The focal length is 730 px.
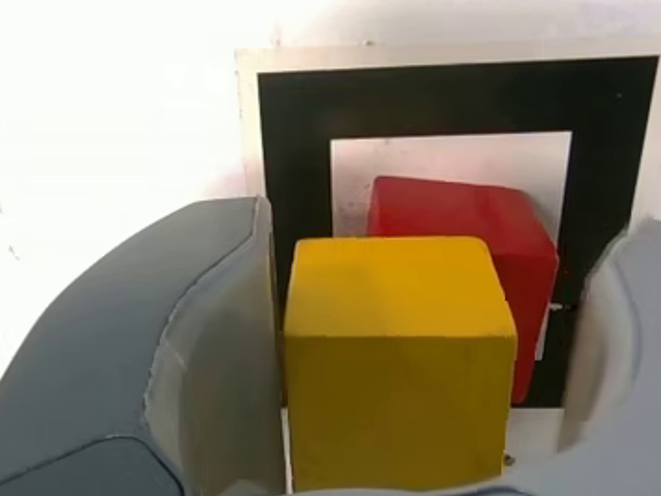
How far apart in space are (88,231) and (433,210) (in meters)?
0.10

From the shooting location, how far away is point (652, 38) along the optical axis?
0.18 meters

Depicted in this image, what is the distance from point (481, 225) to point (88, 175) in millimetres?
106

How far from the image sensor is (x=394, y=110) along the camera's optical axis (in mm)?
189

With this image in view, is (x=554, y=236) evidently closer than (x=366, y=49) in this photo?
No

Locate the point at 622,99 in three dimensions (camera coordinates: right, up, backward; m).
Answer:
(0.072, 0.037, -0.188)

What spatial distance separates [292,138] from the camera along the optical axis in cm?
19.3

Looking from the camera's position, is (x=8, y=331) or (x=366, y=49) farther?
(x=8, y=331)

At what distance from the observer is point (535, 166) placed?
0.20 m

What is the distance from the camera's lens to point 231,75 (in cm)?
18.5

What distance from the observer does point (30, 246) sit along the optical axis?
0.21 m

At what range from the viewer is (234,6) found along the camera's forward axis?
0.18 meters

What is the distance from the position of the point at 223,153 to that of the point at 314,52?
36 mm

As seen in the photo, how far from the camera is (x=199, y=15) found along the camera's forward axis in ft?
0.59

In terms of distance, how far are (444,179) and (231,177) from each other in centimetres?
5.7

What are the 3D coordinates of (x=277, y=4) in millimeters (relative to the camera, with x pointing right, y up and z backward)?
(-13, 59, -178)
